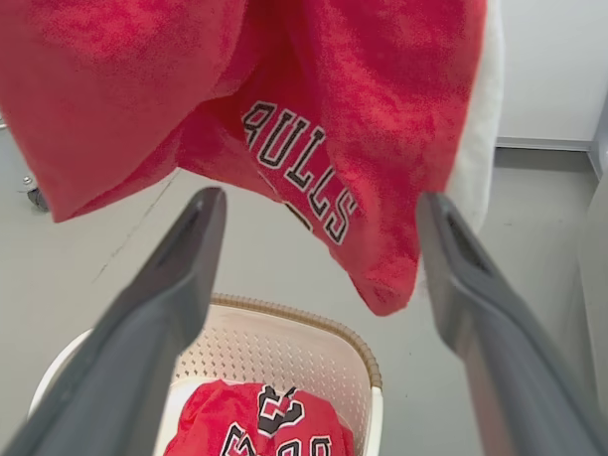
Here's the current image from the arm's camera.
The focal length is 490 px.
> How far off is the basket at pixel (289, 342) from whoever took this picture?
Estimated at 52.2 cm.
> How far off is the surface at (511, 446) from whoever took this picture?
Estimated at 6.2 cm.
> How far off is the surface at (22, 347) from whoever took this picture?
Estimated at 70.4 cm.
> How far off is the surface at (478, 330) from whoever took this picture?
Estimated at 7.3 cm.
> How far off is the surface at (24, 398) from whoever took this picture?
Estimated at 63.8 cm.
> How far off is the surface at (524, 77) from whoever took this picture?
Estimated at 70.3 cm.
